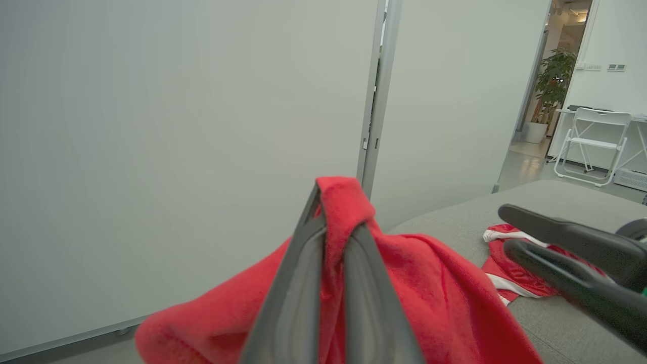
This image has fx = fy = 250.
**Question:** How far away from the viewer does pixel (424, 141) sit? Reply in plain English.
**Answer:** The distance between the lens and pixel (424, 141) is 94.4 cm.

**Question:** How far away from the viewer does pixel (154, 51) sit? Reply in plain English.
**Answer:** The distance between the lens and pixel (154, 51) is 46.2 cm.

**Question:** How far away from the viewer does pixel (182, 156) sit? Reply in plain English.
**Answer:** The distance between the lens and pixel (182, 156) is 55.8 cm.

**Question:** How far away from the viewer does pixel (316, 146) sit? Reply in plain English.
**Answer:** The distance between the lens and pixel (316, 146) is 71.9 cm.

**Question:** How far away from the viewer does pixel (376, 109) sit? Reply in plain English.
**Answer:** The distance between the lens and pixel (376, 109) is 78.3 cm.

